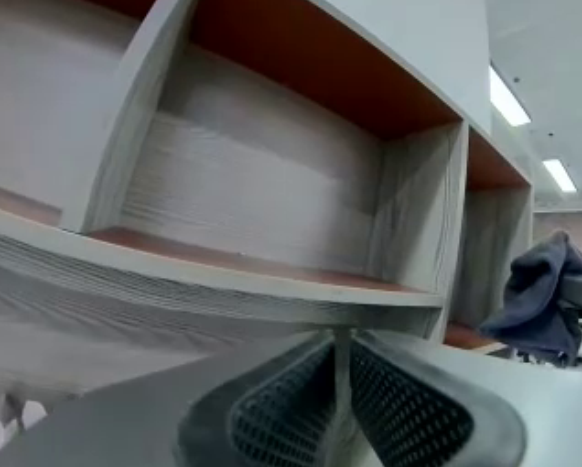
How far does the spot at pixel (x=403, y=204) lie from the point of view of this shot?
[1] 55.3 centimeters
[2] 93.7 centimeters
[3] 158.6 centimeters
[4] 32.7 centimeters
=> 4
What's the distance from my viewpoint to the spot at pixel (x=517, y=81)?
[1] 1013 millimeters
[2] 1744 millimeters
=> 2
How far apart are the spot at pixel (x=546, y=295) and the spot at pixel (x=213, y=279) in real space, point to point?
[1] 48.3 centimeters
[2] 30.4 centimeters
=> 2
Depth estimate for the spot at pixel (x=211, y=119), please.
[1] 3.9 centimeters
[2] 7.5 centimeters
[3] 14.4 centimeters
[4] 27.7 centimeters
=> 4
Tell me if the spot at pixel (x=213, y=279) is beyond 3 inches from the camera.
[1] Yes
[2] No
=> 1
